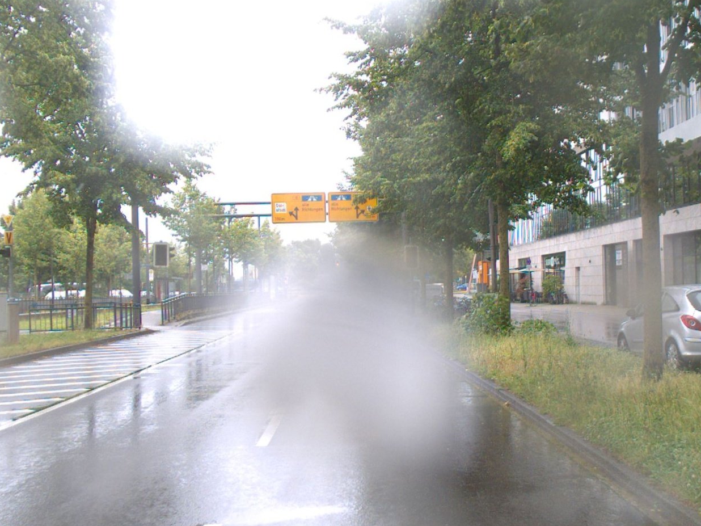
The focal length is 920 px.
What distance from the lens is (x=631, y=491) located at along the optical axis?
21.9ft

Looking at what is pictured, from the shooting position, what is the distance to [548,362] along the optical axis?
13857mm

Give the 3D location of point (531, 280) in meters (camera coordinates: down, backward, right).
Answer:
(1.38, -76.65, 15.29)

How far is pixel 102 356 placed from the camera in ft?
75.3

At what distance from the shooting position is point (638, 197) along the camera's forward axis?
11.5 meters

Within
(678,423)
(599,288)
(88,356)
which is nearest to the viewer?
(678,423)

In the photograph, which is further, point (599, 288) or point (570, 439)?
point (599, 288)

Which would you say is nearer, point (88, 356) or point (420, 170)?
point (88, 356)

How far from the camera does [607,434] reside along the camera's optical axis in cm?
830

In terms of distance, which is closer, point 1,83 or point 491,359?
point 491,359

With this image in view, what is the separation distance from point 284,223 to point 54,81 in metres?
36.1

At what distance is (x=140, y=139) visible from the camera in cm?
3114

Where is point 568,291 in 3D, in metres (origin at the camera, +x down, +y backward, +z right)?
(2.02, -66.23, 15.98)

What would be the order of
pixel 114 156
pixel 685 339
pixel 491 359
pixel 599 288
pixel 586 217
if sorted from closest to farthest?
1. pixel 685 339
2. pixel 491 359
3. pixel 586 217
4. pixel 114 156
5. pixel 599 288

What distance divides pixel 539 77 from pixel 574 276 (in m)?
56.4

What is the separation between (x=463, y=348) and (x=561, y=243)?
50887 mm

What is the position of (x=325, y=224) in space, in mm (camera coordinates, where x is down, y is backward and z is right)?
(-2320, -57789, -1531)

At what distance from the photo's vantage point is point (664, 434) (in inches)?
303

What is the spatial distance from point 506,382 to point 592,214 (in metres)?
7.26

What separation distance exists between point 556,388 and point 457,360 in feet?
25.0

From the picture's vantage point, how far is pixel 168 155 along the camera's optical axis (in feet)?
93.9

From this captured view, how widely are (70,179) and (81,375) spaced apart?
11.7 metres

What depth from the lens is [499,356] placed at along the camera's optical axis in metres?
16.1
